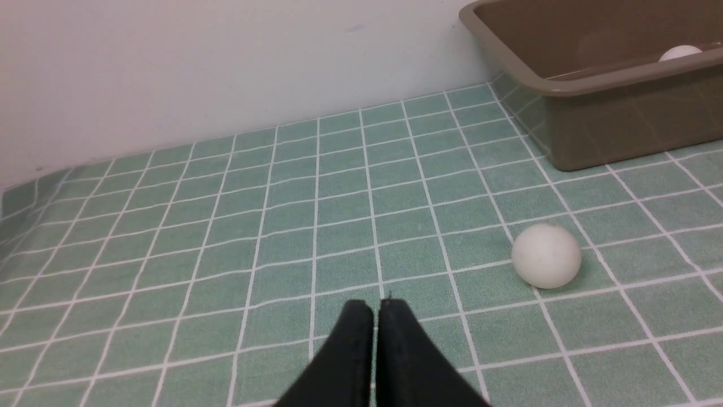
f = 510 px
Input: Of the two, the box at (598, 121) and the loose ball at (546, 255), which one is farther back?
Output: the box
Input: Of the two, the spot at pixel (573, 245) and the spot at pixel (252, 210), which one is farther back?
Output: the spot at pixel (252, 210)
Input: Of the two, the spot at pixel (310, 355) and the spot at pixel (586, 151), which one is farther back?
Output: the spot at pixel (586, 151)
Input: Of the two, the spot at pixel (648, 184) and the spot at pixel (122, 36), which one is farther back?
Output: the spot at pixel (122, 36)
